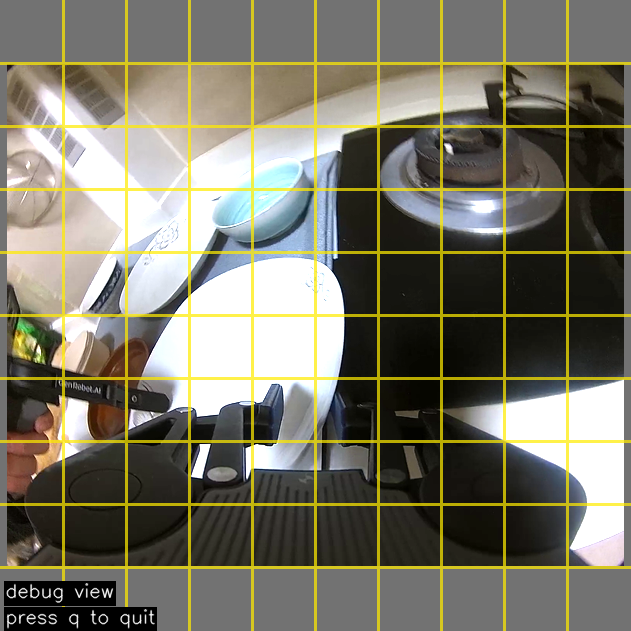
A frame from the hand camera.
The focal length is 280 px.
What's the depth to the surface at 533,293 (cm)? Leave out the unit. 15.5
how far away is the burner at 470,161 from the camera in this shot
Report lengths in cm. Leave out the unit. 19.1
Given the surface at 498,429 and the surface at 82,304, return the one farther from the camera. surface at 82,304
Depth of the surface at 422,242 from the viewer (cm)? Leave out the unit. 21.7
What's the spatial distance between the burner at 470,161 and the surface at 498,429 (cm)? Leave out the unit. 21.0
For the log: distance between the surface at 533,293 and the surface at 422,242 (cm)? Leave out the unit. 9.9
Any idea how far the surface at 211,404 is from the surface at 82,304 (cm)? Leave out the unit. 46.9
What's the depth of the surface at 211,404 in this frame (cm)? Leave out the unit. 20.1
